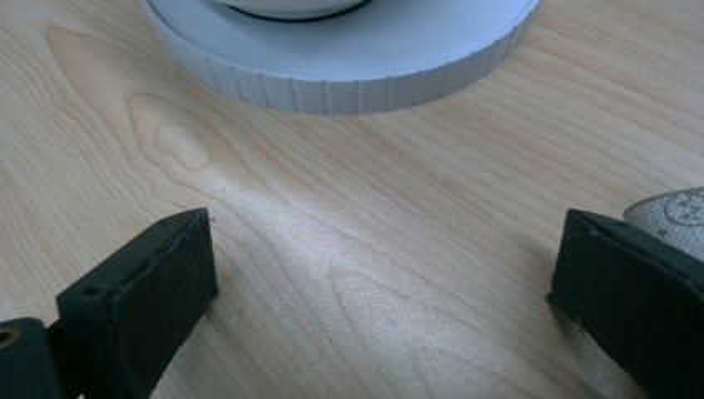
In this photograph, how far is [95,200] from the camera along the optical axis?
109 millimetres

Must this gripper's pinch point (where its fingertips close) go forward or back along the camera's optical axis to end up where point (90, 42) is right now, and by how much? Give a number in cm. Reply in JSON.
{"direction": "forward", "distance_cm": 2.9}

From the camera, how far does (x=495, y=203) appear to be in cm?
10.8

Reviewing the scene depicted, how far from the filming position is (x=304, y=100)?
11.9 cm

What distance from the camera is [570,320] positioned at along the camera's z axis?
9.2 centimetres

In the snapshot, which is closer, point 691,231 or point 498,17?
point 691,231

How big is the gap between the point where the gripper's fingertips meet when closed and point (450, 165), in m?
0.03

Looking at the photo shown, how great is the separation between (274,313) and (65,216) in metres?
0.07

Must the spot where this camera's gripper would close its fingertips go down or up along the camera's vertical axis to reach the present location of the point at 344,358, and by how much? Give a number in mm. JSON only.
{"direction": "down", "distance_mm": 33}

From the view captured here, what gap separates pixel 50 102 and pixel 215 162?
6.8cm

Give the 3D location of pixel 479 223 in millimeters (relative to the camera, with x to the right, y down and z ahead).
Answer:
(37, 7, 105)

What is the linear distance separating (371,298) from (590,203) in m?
0.07

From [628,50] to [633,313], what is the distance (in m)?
0.12

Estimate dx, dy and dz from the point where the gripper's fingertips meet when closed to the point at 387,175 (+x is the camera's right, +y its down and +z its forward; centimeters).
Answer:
(0.2, -1.4, 0.0)

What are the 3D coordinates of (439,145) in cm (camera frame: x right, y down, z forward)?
(2.9, -1.7, 11.7)

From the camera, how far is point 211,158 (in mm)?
116

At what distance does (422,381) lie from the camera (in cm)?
8.6

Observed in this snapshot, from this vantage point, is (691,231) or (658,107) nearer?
(691,231)

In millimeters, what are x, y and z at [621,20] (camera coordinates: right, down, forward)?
(110, -72, 145)

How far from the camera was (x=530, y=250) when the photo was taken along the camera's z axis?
10.1cm

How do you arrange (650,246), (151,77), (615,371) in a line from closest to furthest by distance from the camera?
(650,246) → (615,371) → (151,77)

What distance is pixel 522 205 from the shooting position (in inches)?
4.23

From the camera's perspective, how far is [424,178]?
112 millimetres

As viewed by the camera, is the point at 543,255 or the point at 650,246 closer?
the point at 650,246

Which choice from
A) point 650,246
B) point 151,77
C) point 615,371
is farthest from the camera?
point 151,77

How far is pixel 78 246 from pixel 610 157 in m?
0.16
